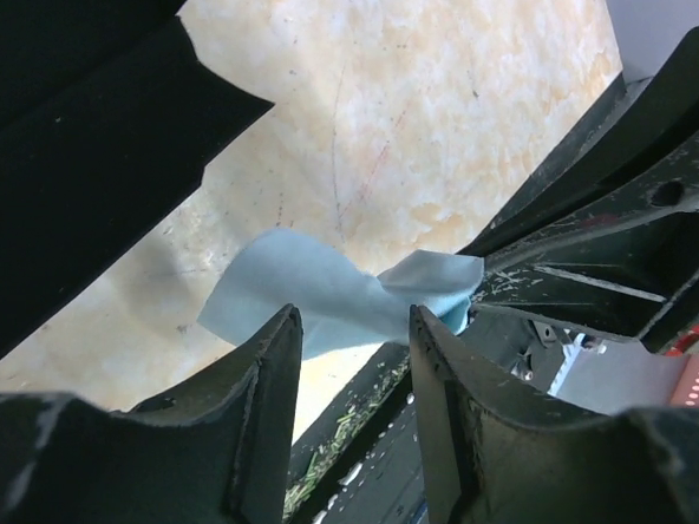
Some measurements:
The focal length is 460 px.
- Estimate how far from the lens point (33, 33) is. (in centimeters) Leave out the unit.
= 16.3
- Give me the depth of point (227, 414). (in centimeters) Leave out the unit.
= 6.7
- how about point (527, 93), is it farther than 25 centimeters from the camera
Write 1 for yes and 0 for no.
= 1
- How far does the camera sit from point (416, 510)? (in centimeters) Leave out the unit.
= 28.8
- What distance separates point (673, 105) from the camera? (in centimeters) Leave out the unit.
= 14.2
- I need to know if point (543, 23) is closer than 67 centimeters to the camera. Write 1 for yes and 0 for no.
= 1
